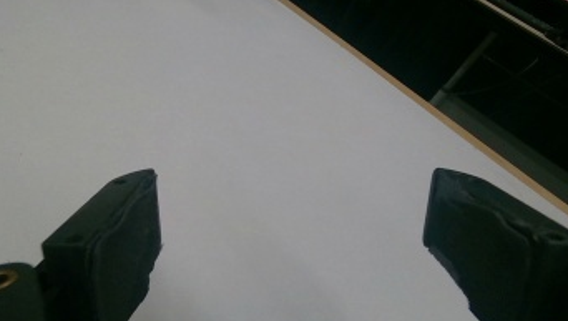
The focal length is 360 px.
Along the camera's viewing axis, the spot at pixel column 244, row 87 is 0.287 meters out.
Along the camera's viewing axis, the spot at pixel column 319, row 70 is 0.379 meters out.
Along the camera's viewing axis, the spot at pixel column 213, row 301 is 0.147 meters out.
Along the camera's viewing axis, the spot at pixel column 271, row 182 is 0.218 meters out.
Along the camera's viewing axis, the spot at pixel column 203, row 132 is 0.223 meters out.
Along the camera's viewing axis, the spot at pixel column 251, row 108 is 0.267 meters out.
The direct distance between the spot at pixel column 319, row 70 and the spot at pixel column 244, row 87 works out to 0.119 meters.
The depth at the spot at pixel column 105, row 57 is 0.234 meters.
